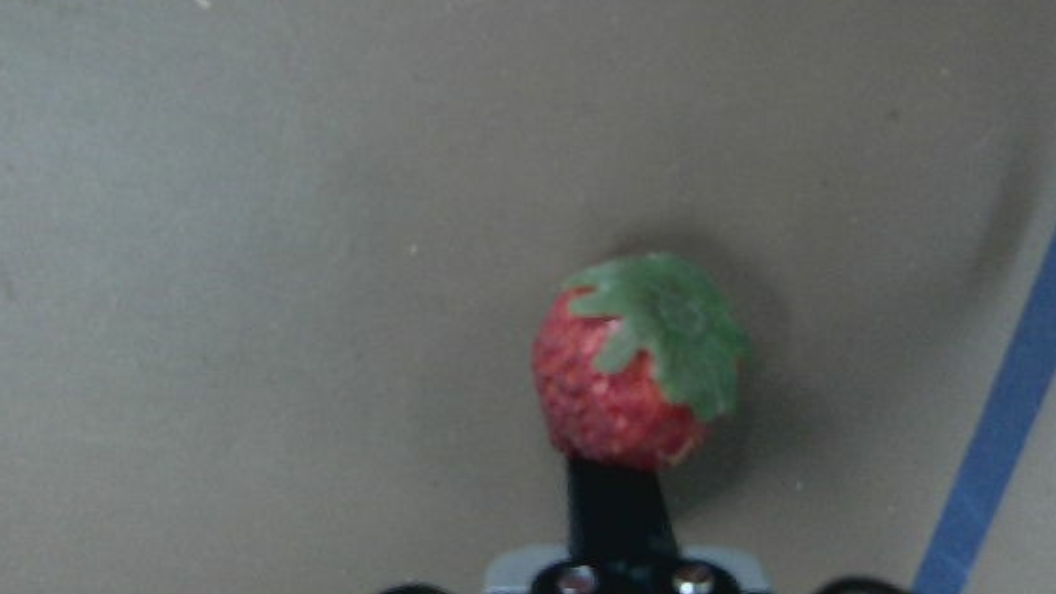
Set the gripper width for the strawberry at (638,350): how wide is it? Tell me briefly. Just about 1.2 inches.
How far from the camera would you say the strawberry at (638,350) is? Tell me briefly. Roughly 5.1 inches.
